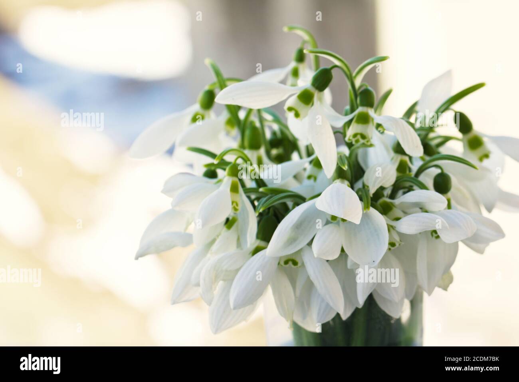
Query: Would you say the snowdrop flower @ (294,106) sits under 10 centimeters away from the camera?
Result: No
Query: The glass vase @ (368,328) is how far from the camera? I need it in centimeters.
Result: 24.9
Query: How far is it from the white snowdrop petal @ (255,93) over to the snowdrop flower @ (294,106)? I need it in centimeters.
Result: 1.4
